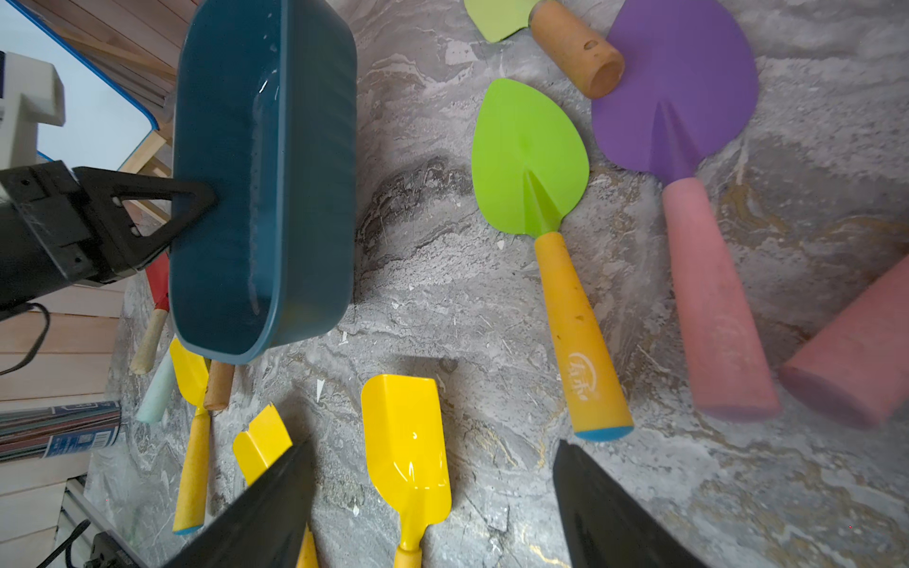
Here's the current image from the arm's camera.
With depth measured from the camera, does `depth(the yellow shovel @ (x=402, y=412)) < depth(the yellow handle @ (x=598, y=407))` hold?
no
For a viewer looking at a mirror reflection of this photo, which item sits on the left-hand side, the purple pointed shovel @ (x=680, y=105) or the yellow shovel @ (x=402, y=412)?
the purple pointed shovel
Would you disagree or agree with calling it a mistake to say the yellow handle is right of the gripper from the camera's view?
disagree
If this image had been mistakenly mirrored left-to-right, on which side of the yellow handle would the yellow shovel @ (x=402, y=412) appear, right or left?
right
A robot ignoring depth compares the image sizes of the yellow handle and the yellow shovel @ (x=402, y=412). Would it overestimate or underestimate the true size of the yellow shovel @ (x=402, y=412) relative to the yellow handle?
underestimate
